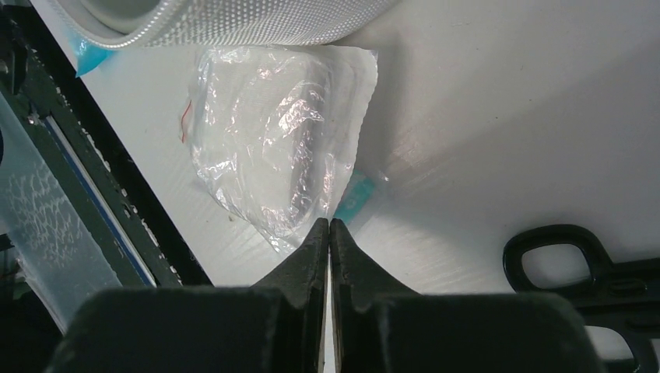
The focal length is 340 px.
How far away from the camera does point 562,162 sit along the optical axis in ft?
0.358

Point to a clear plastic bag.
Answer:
(272, 148)

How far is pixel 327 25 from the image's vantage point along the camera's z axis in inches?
4.51

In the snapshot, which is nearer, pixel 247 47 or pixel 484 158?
pixel 484 158

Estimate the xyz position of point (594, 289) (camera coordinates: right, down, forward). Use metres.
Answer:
(0.089, 0.035, 0.113)

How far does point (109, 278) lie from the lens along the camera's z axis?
37.8 cm

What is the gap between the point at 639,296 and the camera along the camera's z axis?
107 millimetres

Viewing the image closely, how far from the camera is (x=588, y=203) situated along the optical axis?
10.9 centimetres

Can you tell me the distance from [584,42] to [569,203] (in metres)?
0.051

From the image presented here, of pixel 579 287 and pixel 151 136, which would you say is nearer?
pixel 579 287

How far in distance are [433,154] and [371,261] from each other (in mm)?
57

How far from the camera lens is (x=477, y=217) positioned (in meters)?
0.130

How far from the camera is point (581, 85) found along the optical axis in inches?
3.94

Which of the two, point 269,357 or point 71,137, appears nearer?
point 269,357

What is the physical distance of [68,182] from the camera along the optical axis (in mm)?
349

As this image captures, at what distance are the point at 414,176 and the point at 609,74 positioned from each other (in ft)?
0.227

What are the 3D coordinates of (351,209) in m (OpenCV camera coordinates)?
(0.009, 0.011, 0.161)

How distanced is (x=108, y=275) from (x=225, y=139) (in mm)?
309
